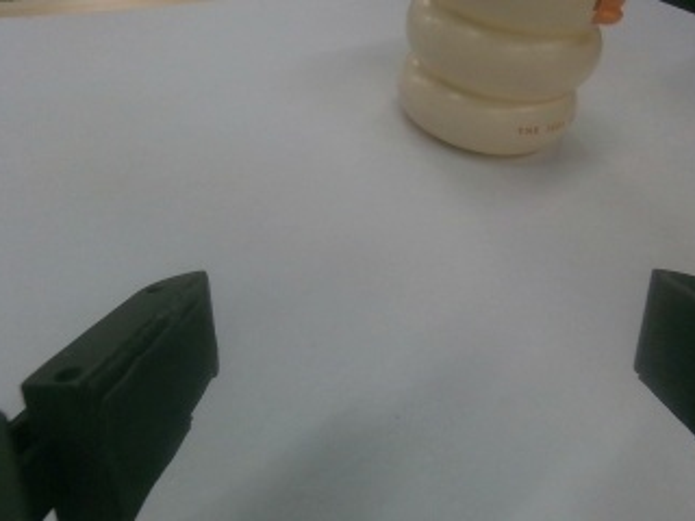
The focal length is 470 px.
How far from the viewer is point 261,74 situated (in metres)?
0.297

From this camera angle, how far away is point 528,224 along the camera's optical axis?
21.8 centimetres

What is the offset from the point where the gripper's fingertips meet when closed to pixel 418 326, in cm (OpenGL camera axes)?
(0.9, -1.7, -6.0)

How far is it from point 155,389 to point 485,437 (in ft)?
0.358

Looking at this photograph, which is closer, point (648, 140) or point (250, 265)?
point (250, 265)

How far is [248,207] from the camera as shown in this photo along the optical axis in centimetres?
21.0

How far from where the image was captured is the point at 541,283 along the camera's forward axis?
0.629 feet

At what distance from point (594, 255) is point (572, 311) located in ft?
0.129

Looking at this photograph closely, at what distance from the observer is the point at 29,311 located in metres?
0.167

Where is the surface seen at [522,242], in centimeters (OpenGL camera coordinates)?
(7.9, 0.8, -20.8)

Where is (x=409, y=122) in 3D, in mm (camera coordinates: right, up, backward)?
(36, 80, -271)

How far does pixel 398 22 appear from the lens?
380 mm

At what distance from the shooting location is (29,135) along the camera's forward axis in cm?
23.4

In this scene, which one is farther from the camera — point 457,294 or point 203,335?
point 457,294

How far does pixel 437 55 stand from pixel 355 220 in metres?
0.093

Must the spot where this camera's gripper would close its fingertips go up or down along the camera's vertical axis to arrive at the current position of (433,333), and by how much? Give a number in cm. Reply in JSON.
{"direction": "down", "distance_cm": 1.9}

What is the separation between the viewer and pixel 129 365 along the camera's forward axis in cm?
6.6

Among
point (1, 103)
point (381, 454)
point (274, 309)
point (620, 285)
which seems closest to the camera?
point (381, 454)

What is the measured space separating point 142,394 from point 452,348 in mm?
120

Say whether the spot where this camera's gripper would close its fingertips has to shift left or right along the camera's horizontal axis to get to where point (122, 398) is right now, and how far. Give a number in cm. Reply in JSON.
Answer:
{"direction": "left", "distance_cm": 4.7}

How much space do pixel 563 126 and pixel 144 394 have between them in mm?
246

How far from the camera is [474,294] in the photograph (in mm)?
185

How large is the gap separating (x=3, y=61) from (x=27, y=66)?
0.50 inches

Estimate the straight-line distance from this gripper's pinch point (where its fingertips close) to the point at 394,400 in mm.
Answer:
55

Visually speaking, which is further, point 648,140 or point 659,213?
point 648,140

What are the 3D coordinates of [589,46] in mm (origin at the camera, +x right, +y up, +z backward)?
(116, 103, -217)

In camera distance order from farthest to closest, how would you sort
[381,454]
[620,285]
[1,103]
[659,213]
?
[1,103] → [659,213] → [620,285] → [381,454]
